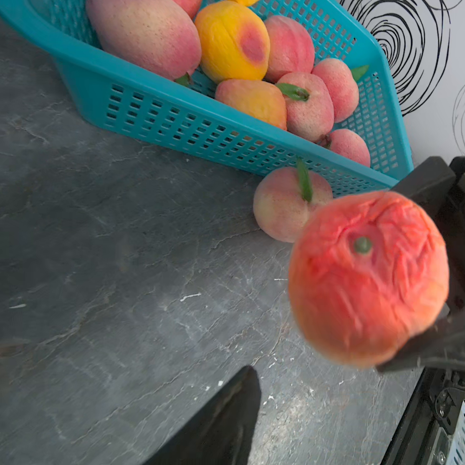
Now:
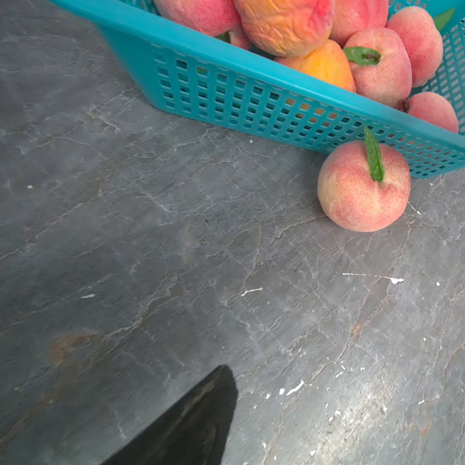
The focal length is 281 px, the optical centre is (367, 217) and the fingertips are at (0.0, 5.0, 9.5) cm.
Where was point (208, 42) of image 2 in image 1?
[170, 85]
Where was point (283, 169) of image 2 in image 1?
[218, 187]
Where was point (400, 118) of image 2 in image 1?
[324, 154]
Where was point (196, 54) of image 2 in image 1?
[156, 93]
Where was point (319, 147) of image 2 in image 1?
[254, 169]
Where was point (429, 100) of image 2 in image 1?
[347, 137]
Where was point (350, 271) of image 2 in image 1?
[280, 277]
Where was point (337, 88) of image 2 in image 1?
[275, 128]
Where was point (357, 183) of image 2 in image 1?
[290, 202]
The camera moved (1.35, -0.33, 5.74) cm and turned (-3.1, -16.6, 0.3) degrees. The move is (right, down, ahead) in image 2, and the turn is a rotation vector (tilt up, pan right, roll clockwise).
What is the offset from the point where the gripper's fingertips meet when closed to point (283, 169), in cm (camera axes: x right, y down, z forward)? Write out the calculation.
Match in image 1: (218, 187)
Lens distortion: small
With the camera's turn undone = (218, 187) rotated by (3.1, 16.6, -0.3) degrees = (310, 176)
Disparity in x = 310 − 283 = 27 px
Pixels from centre = 310 − 367 = -57 px
Depth = (focal length × move right − pixels from centre × move ahead) ÷ disparity = (281 × 1.35 − (-57) × 5.74) ÷ 27 = (379.35 − (-327.18)) ÷ 27 = 706.53 ÷ 27 = 26.2 cm
Right of the camera ≈ -7.8 cm
Down from the camera ≈ -4.2 cm
From the fingertips = (right, down, depth) − fingertips = (-7.8, -4.2, 26.2) − (0.0, 5.0, 9.5) = (-7.8, -9.2, 16.7) cm
Between the fingers? no
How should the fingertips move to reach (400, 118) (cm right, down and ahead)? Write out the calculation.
Match in image 1: (324, 154)
Lens distortion: small, but non-square pixels can throw off triangulation
Depth by eye ≈ 19.8 cm
Right of the camera ≈ 2.3 cm
Down from the camera ≈ -6.5 cm
From the fingertips = (right, down, depth) − fingertips = (2.3, -6.5, 19.8) − (0.0, 5.0, 9.5) = (2.3, -11.5, 10.3) cm
Between the fingers? no
